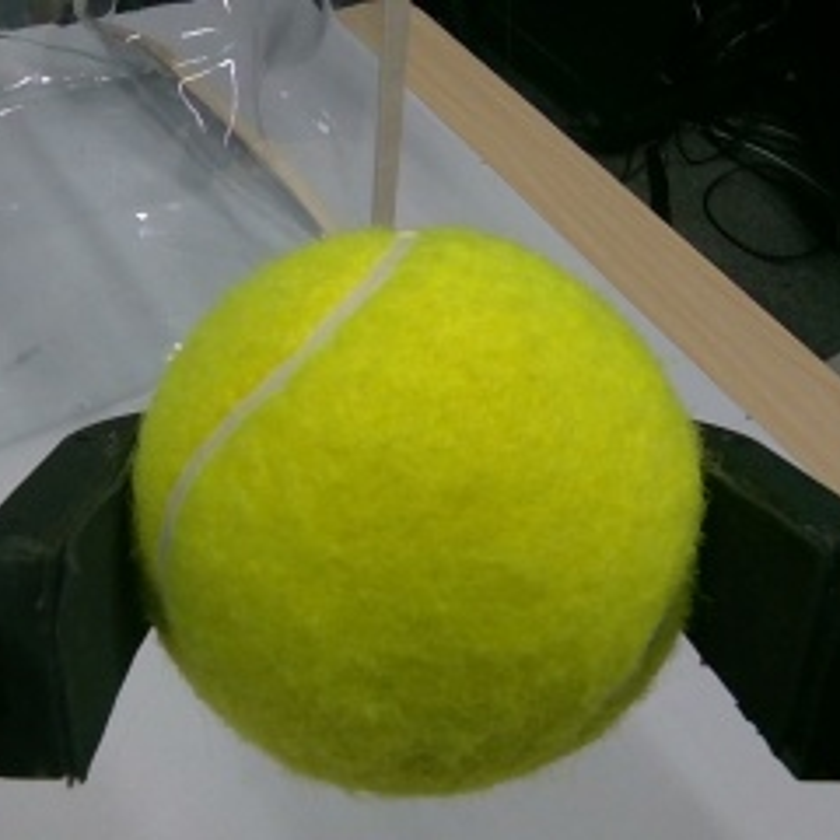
**Question:** How far should the jaws open to grab the tennis ball? (Unit: cm) Return JSON.
**Answer:** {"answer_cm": 5.8}

